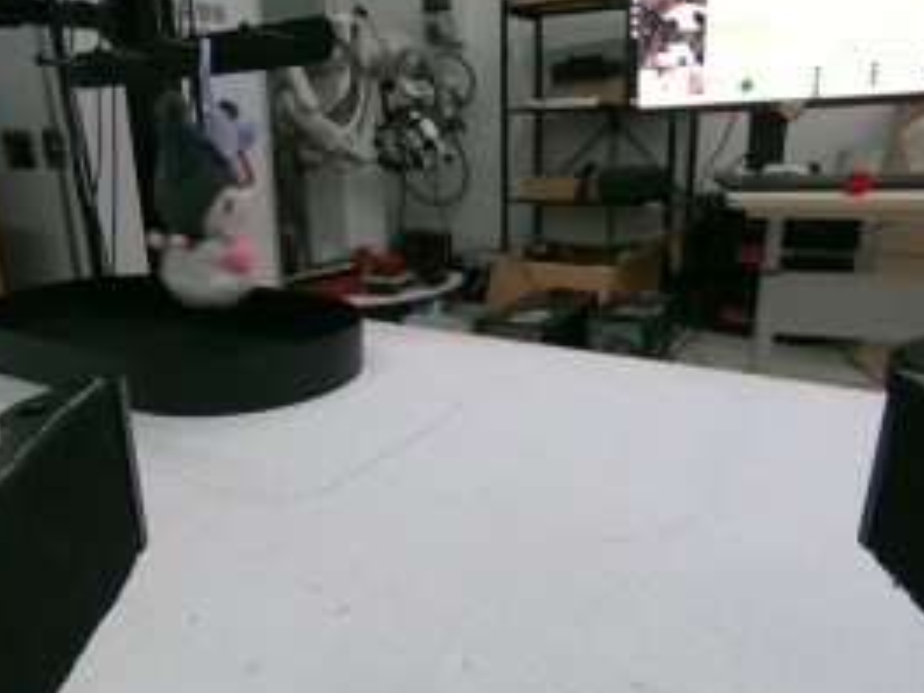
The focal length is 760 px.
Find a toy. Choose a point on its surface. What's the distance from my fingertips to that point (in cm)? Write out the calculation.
Where the fingertips would meet: at (480, 417), depth ~ 11.2 cm
Toy: at (204, 180), depth ~ 45.9 cm
Forward = object depth - fingertip depth = 45.9 - 11.2 = 34.7 cm
Right of the fingertips ~ -13.9 cm
Down from the fingertips ~ -12.3 cm
Straight-line distance = sqrt(forward**2 + right**2 + down**2) = sqrt(34.7**2 + (-13.9)**2 + (-12.3)**2) = 39.4 cm
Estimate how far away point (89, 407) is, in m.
0.086
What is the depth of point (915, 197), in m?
1.249
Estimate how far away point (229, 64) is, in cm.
45.5
